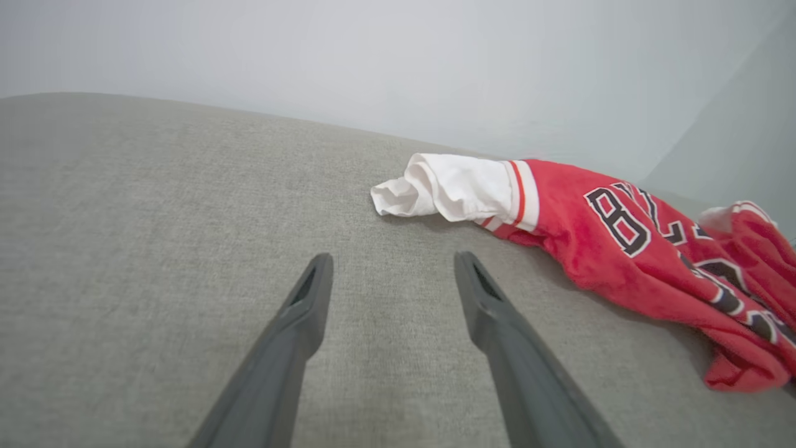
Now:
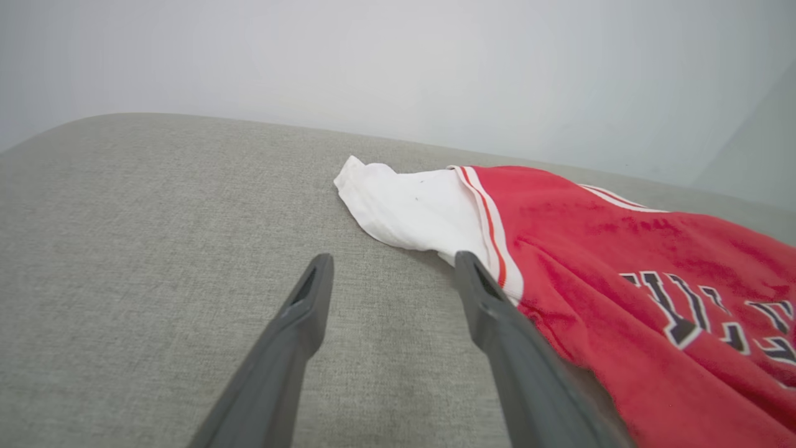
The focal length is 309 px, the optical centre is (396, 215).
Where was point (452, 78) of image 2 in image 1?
[427, 68]
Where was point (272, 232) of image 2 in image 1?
[243, 242]
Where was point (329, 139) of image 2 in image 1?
[300, 131]
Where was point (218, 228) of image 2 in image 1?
[181, 238]
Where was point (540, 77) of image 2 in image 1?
[514, 73]
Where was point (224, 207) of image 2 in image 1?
[186, 212]
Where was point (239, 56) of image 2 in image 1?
[195, 32]
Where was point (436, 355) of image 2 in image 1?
[424, 374]
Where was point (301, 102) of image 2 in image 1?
[266, 86]
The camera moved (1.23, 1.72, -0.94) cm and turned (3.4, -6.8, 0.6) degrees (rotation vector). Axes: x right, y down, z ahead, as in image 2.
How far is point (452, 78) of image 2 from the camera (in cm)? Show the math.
Same point in image 1: (427, 68)
Lens distortion: small
With the camera's turn undone = (427, 68) rotated by (-3.4, 6.8, -0.6) degrees = (462, 87)
Parallax in x = 462 - 452 = 10 px
Pixels from centre = 462 - 396 = 66 px
Depth = (focal length * move right - pixels from centre * move ahead) / parallax = (309 * 1.23 - 66 * (-0.94)) / 10 = (380.07 - (-62.04)) / 10 = 442.11 / 10 = 44.2 cm
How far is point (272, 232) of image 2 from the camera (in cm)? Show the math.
Same point in image 1: (243, 242)
Lens distortion: small
With the camera's turn undone = (243, 242) rotated by (-3.4, 6.8, -0.6) degrees = (286, 260)
Parallax in y = 260 - 232 = 28 px
Pixels from centre = 260 - 215 = 45 px
Depth = (focal length * move down - pixels from centre * move ahead) / parallax = (309 * 1.72 - 45 * (-0.94)) / 28 = (531.48 - (-42.3)) / 28 = 573.78 / 28 = 20.5 cm
